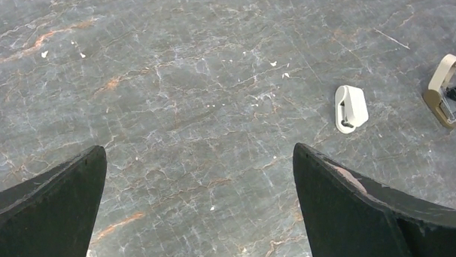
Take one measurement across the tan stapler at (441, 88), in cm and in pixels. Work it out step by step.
True size ≈ 9.5 cm
Endpoints: (441, 60), (441, 123)
Size in the image = 123 - 60 = 63 px
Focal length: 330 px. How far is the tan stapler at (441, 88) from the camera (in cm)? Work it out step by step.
Depth = focal length * true size / size in the image = 330 * 9.5 / 63 = 49.8 cm
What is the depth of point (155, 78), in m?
0.433
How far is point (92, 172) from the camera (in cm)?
12.9
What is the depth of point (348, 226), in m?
0.094
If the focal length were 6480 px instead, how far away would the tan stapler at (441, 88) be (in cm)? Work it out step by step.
Depth = focal length * true size / size in the image = 6480 * 9.5 / 63 = 977.1 cm
